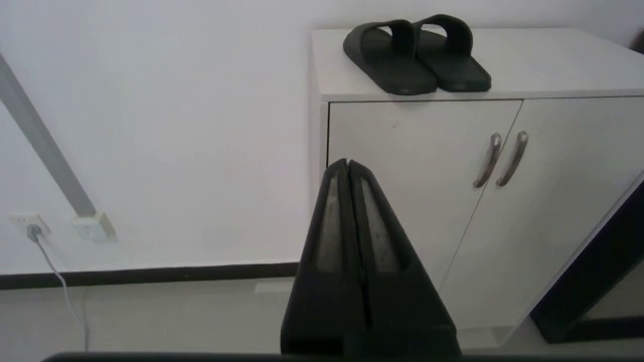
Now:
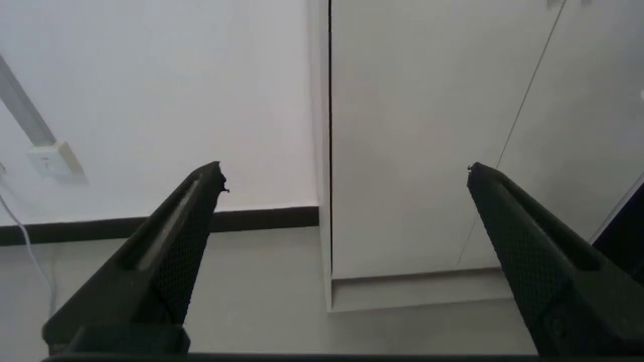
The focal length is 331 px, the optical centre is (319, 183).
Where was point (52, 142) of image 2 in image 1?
[93, 213]
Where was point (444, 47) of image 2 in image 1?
[405, 212]
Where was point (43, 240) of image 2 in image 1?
[75, 284]
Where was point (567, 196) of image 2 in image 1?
[497, 285]
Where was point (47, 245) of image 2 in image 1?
[78, 288]
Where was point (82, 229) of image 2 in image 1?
[109, 276]
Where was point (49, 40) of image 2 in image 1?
[102, 147]
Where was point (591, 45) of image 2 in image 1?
[505, 209]
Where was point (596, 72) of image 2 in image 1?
[510, 221]
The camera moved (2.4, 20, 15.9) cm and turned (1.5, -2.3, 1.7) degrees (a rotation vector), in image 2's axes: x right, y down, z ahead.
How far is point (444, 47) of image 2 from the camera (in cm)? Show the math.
In image 1: (405, 212)
Lens distortion: small
Without the rotation = (405, 212) rotated by (-1.5, 2.3, -1.7) degrees = (421, 218)
Parallax in y = 218 - 47 = 171 px
Pixels from centre = 218 - 183 = 35 px
Depth = (focal length * move down - pixels from centre * move ahead) / parallax = (331 * 20 - 35 * 15.9) / 171 = (6620 - 556.5) / 171 = 6063.5 / 171 = 35.5 cm
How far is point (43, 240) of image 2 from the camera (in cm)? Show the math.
In image 1: (75, 284)
Lens distortion: small
Without the rotation = (75, 284) rotated by (-1.5, 2.3, -1.7) degrees = (96, 297)
Parallax in y = 297 - 240 = 57 px
Pixels from centre = 297 - 183 = 114 px
Depth = (focal length * move down - pixels from centre * move ahead) / parallax = (331 * 20 - 114 * 15.9) / 57 = (6620 - 1812.6) / 57 = 4807.4 / 57 = 84.3 cm
